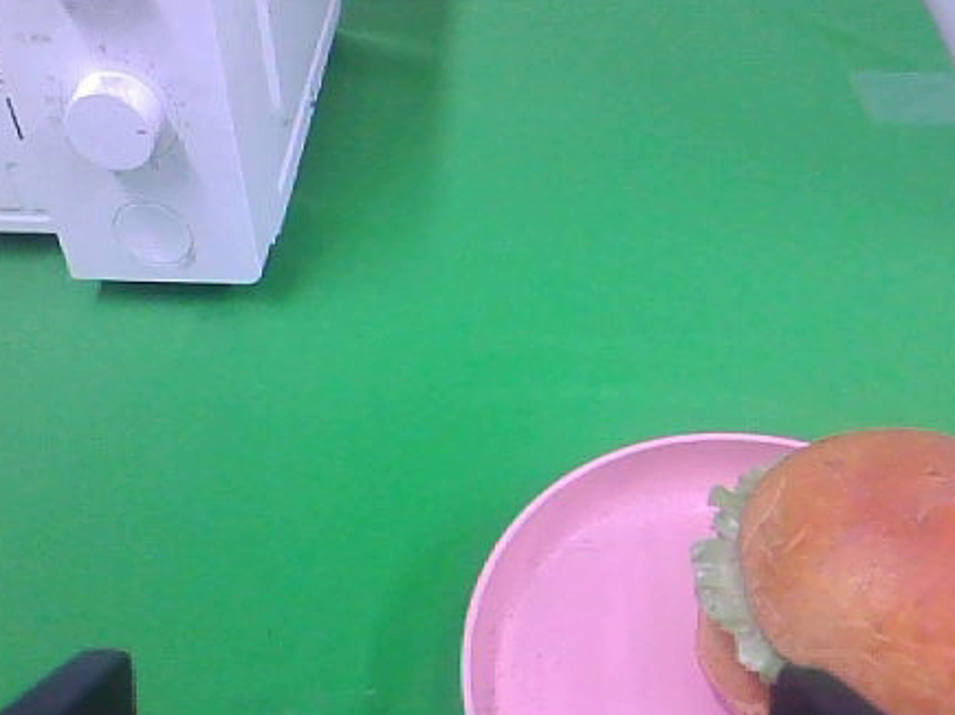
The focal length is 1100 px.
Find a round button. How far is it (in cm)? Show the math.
Location: (155, 234)
Edge pixels: (115, 234), (192, 234)
Apparent size = 192 - 115 = 77 px
Real size: about 3.5 cm
Distance from the camera = focal length * real size / apparent size = 1100 * 3.5 / 77 = 50.0 cm
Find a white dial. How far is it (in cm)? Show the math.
Location: (115, 115)
Edge pixels: (94, 161), (136, 78)
Apparent size = sqrt((136 - 94)^2 + (161 - 78)^2) = 93 px
Real size: about 3.7 cm
Distance from the camera = focal length * real size / apparent size = 1100 * 3.7 / 93 = 43.8 cm
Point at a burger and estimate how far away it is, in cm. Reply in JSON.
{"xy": [892, 559], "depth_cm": 30.3}
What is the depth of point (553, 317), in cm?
51.4
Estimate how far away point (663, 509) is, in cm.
42.9
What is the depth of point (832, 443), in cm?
33.6
